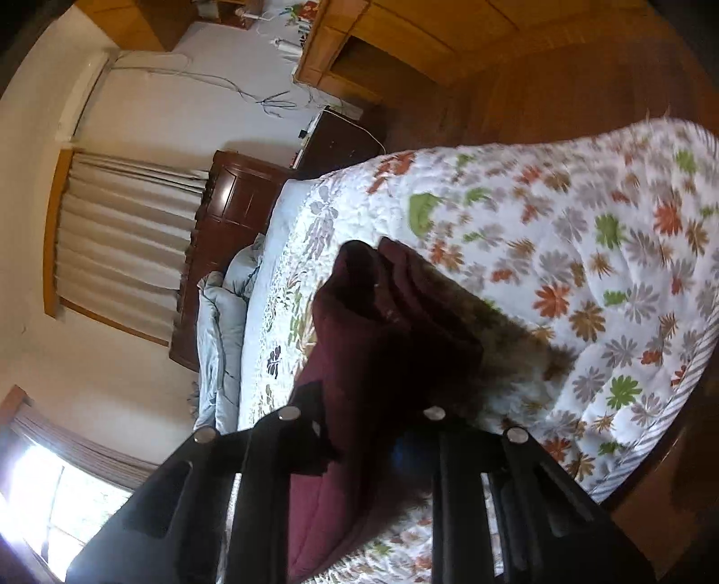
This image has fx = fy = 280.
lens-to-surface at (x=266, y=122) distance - 5 ft
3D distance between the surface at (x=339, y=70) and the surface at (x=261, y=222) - 4 ft
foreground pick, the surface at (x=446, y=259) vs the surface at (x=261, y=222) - the surface at (x=446, y=259)
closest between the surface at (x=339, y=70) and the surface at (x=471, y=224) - the surface at (x=471, y=224)
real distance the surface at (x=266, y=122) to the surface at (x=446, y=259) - 7 ft
